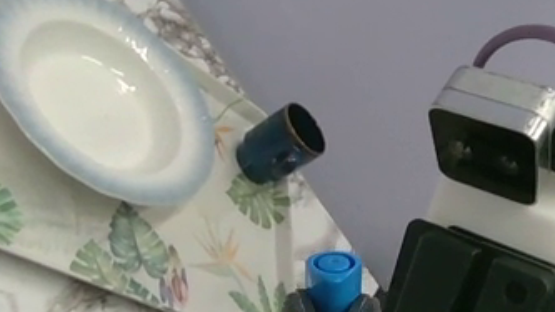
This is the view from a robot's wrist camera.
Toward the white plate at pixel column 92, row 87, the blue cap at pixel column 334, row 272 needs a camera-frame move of 22.8 cm left, 13.1 cm up and 41.7 cm forward.
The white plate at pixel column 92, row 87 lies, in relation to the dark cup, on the left side of it in the image.
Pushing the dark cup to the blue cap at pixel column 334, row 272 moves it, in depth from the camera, closer
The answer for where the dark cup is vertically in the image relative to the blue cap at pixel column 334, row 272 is up.
